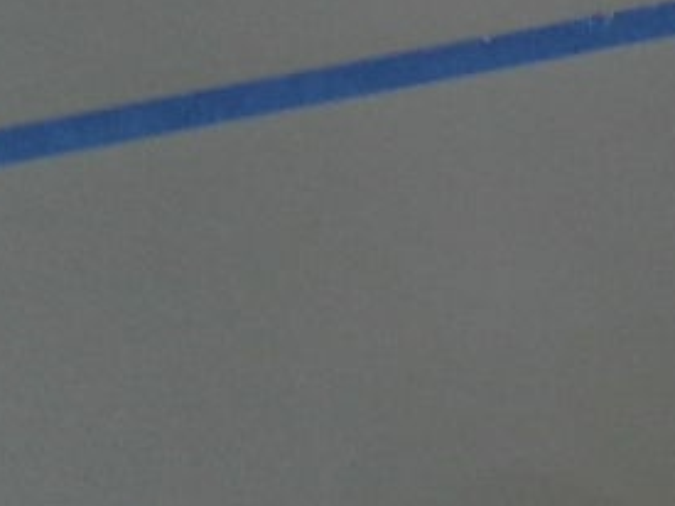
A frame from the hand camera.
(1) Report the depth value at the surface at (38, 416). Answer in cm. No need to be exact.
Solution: 34 centimeters
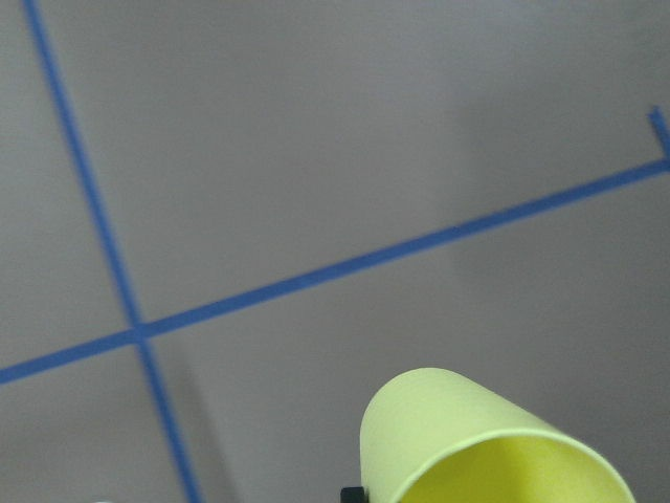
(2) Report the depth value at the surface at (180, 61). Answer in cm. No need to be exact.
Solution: 39 centimeters
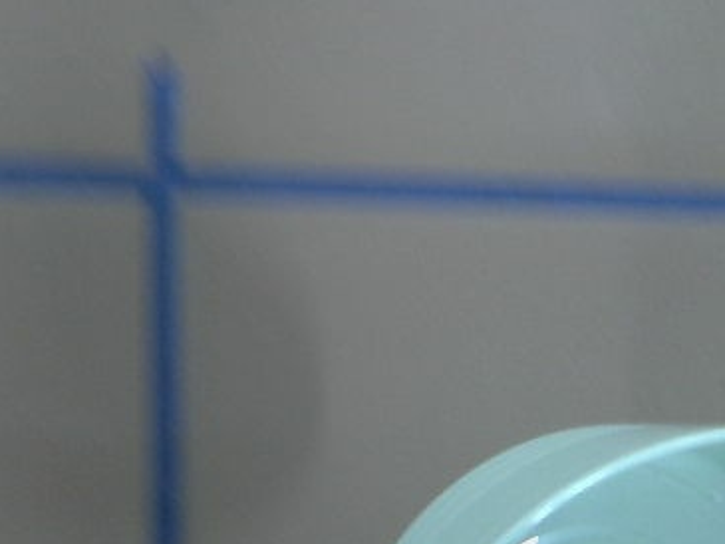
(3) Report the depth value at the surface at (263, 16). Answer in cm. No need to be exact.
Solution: 37 centimeters
